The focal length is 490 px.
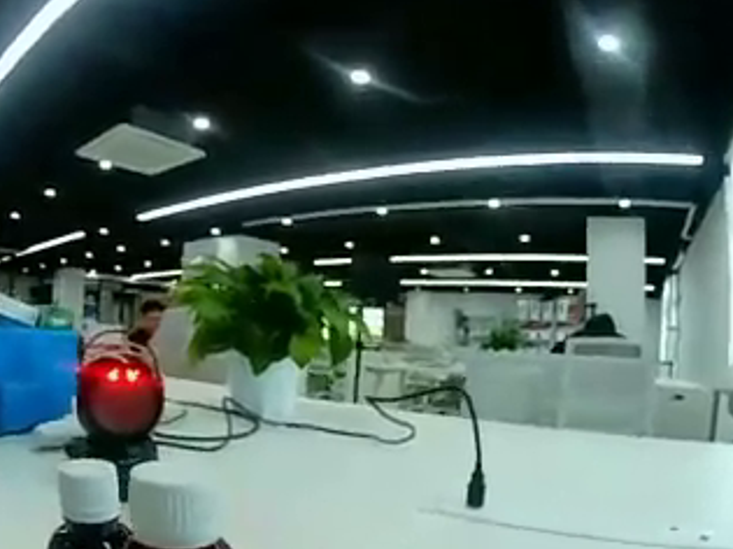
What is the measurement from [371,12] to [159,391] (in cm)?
285.5

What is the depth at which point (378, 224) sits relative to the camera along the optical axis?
5.263 metres

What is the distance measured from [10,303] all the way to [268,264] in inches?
17.88

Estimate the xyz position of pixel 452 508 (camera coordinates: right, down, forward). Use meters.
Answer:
(0.084, 0.223, 0.430)

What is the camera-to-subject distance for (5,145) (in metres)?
3.851

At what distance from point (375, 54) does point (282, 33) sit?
0.627 m

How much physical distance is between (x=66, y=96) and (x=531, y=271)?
4.649 meters

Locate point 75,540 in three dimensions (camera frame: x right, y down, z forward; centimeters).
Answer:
(-12.7, 10.8, 16.1)

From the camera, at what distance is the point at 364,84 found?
341.4 cm

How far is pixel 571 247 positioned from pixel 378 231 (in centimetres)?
217.3

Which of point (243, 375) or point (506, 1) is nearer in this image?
point (243, 375)

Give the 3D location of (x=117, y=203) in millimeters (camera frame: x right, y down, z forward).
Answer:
(-2868, -916, 5179)

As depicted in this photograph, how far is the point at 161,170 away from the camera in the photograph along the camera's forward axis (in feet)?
14.741

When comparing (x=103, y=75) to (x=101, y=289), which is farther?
(x=101, y=289)

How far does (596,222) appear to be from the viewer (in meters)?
4.999

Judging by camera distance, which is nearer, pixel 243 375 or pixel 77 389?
pixel 77 389

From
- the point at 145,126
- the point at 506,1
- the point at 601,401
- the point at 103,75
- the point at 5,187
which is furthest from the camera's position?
the point at 5,187

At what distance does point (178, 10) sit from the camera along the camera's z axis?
260.8cm

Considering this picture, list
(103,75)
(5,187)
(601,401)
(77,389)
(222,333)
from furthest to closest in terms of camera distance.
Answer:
(5,187)
(103,75)
(601,401)
(222,333)
(77,389)

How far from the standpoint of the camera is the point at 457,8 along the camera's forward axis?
2.586m

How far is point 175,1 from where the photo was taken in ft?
8.302

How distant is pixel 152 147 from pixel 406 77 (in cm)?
227.4

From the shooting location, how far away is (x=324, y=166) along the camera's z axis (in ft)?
15.058
